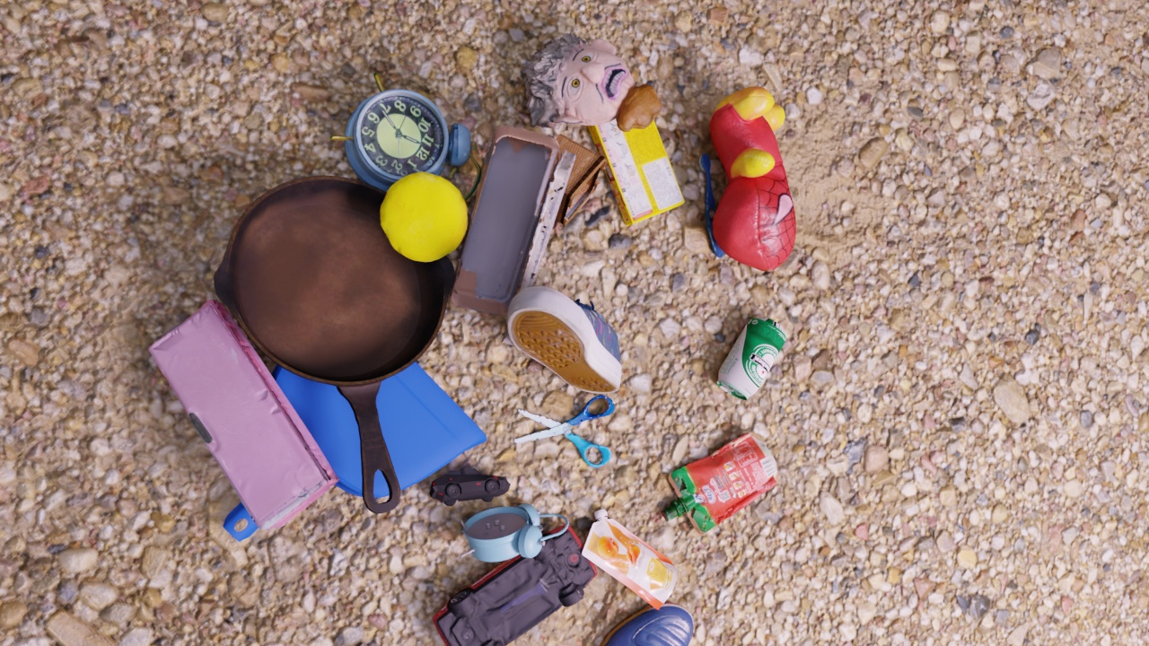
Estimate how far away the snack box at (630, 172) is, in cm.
100.6
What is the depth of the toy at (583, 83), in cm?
94.4
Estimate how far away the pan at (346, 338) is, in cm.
85.5
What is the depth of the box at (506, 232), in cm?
88.7
